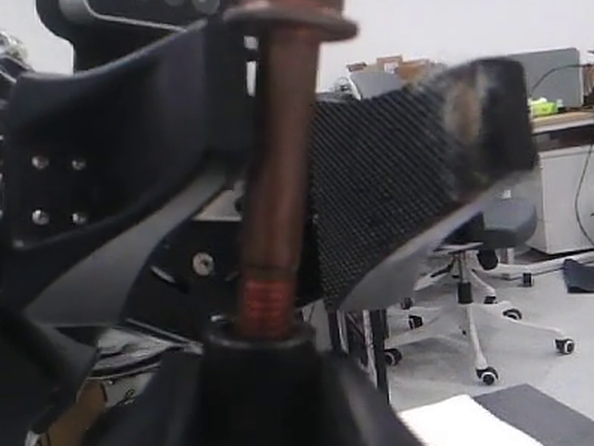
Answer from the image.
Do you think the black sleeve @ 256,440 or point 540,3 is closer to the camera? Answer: The black sleeve @ 256,440
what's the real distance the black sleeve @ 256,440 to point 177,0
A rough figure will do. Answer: 15 cm
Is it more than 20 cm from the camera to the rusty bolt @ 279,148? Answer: No
